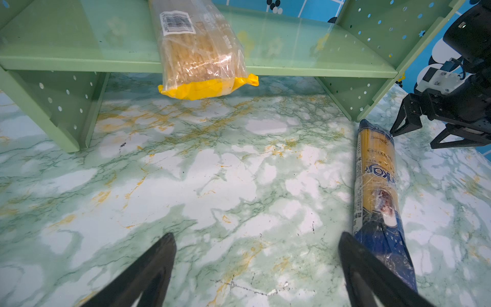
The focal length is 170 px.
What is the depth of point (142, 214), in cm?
19.9
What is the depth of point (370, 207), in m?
0.236
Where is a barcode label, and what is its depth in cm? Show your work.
Pixel: (176, 22)
Endpoints: (161, 23), (191, 21)
Size in the image = √((191 − 161)² + (23 − 21)²) = 30 px
True size ≈ 2.4 cm
Depth = focal length × true size / size in the image = 170 × 2.4 / 30 = 13.6 cm
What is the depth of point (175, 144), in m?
0.264
